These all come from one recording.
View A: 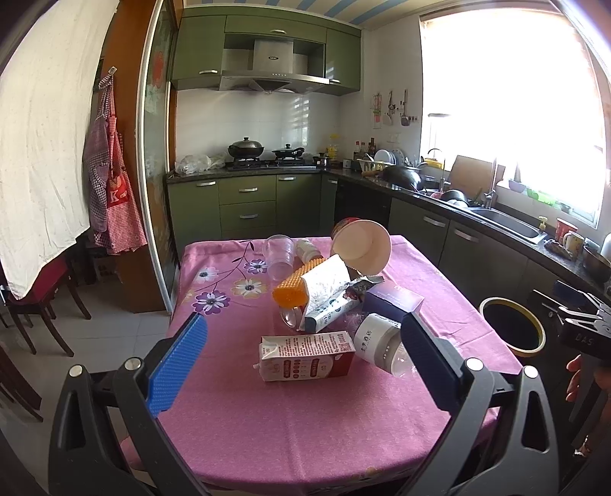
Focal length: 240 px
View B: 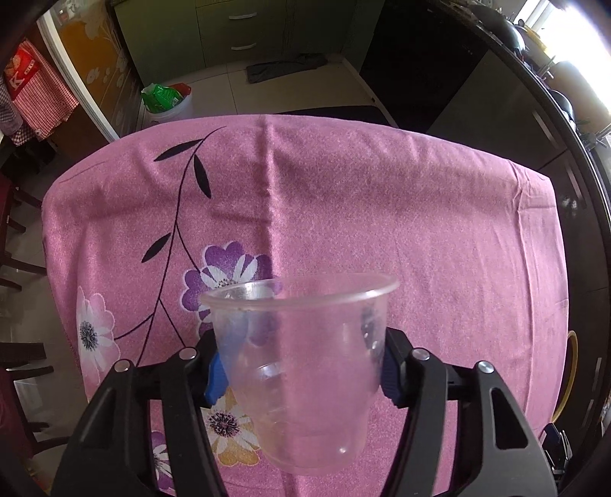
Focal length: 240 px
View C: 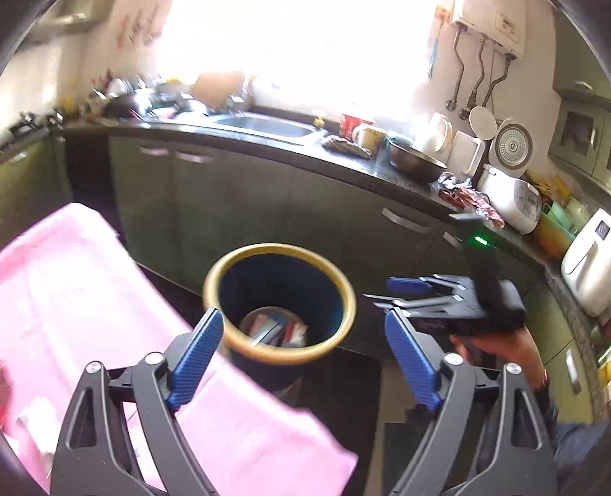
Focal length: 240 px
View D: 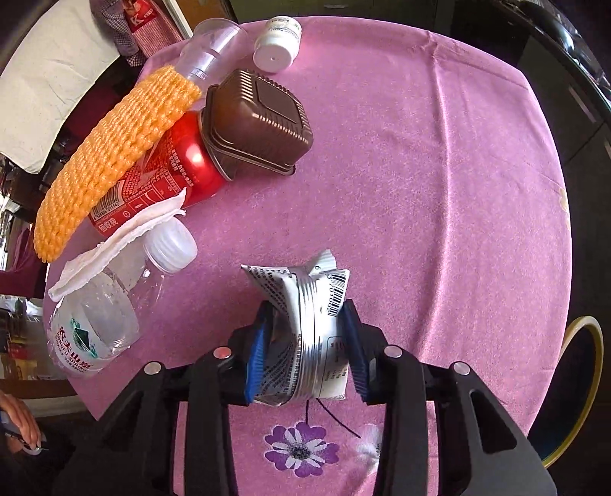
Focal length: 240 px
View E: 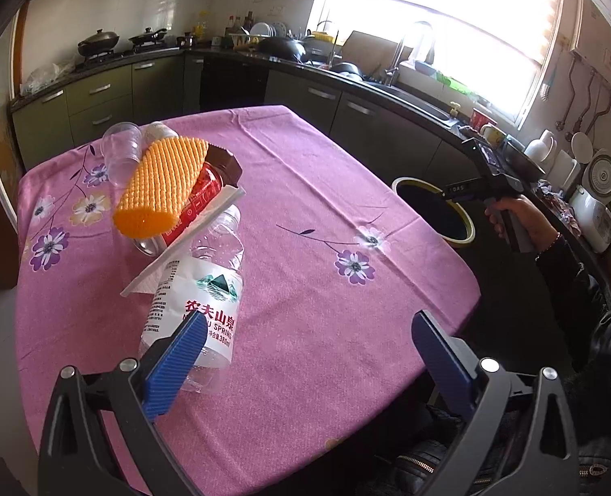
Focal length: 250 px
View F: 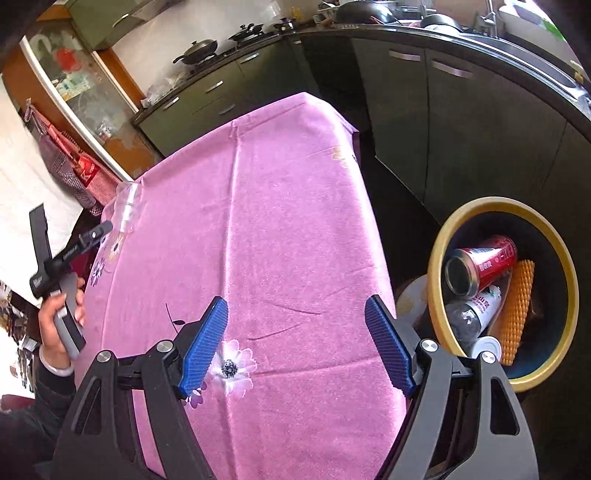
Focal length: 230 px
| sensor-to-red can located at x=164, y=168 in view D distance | 4 inches |
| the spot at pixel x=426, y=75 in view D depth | 7 inches |
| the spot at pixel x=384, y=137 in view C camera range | 27 inches |
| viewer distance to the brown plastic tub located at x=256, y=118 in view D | 4 inches |
